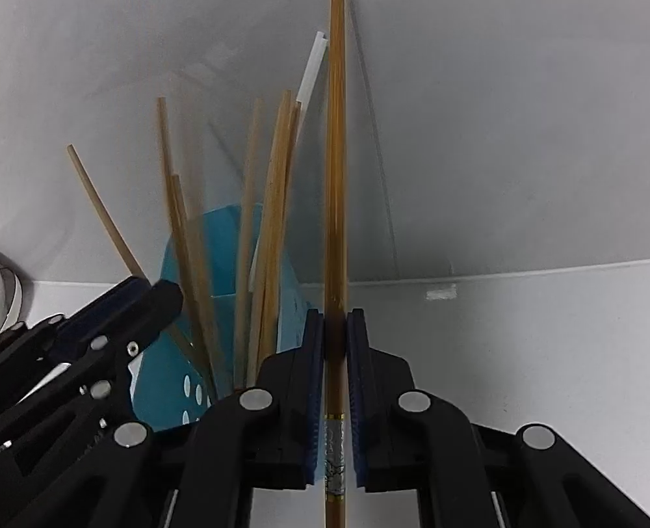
Depth of the spot at <368, 201> from the viewer? Give it in centimeters.
=> 27.1 cm.
Depth of the spot at <163, 79> from the viewer? Give it in centimeters.
=> 21.1 cm.
Depth of the spot at <86, 179> from the viewer? Give it in centimeters.
=> 28.3 cm.
Depth of the spot at <169, 131> from the viewer? Give it in centimeters.
=> 24.3 cm.
Depth of the spot at <128, 338> from the viewer? Give it in centimeters.
=> 14.1 cm.
